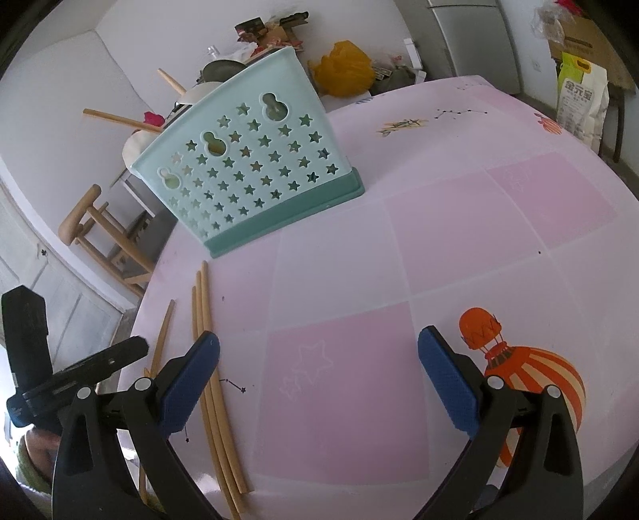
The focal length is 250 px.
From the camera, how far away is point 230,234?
24.4 centimetres

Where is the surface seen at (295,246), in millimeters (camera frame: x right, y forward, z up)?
(-18, 210, 16)

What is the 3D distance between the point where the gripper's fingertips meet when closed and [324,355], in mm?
17

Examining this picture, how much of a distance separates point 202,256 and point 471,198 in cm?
29.0

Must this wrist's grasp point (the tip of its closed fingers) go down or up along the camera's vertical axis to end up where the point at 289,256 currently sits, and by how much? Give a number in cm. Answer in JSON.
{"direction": "up", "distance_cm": 4.3}

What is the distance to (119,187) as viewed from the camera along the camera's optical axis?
4.697 ft

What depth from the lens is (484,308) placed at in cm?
10.7

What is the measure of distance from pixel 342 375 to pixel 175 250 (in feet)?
1.099

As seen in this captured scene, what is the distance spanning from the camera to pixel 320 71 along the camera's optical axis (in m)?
1.276

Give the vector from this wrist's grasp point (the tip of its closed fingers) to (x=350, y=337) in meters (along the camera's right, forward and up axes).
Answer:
(0.018, 0.006, -0.005)

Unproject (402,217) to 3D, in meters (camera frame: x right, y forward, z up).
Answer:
(0.064, 0.175, 0.035)

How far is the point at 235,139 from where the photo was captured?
0.173 meters

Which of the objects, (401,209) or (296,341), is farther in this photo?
(401,209)

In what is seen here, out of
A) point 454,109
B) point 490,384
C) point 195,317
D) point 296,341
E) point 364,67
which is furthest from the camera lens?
point 364,67

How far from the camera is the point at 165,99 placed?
166.9 cm

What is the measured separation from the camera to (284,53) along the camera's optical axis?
0.404ft

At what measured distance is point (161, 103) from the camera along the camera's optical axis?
1.701 m

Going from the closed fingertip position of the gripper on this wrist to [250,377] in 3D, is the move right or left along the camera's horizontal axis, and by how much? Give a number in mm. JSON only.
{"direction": "left", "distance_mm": 45}

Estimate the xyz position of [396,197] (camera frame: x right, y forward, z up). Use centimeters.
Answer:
(6.6, 19.2, 5.6)

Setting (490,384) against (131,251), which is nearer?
(490,384)

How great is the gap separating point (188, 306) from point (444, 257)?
237 millimetres

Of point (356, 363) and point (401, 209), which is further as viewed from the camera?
point (401, 209)

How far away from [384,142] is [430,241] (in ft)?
0.569

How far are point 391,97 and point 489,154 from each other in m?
0.290

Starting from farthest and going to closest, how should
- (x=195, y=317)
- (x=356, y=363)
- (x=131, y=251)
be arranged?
(x=131, y=251), (x=195, y=317), (x=356, y=363)

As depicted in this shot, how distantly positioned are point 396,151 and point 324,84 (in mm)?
1560

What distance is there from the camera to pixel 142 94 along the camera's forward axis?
1583mm
